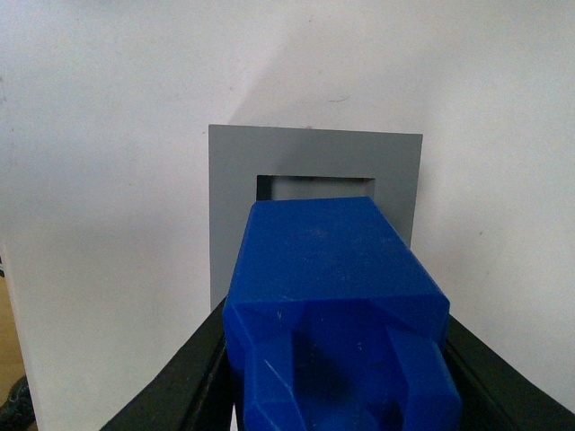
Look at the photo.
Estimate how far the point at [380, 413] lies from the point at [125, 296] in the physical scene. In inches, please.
distance from the point at [125, 296] to the point at [380, 413] is roughly 7.9in
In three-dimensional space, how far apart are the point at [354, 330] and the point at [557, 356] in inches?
From the point at [354, 330] to the point at [557, 356] it is 12.2in.
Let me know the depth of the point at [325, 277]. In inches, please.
The estimated depth of the point at [325, 277] from the camera is 3.0in.
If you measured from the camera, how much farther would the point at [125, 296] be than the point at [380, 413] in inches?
Relative to the point at [380, 413], the point at [125, 296] is further back by 6.3in.
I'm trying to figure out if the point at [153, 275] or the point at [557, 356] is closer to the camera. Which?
Of the point at [153, 275] and the point at [557, 356], the one in front from the camera's view is the point at [153, 275].
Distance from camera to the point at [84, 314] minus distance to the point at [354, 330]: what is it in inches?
The range offset of the point at [84, 314] beyond the point at [354, 330] is 6.2in.
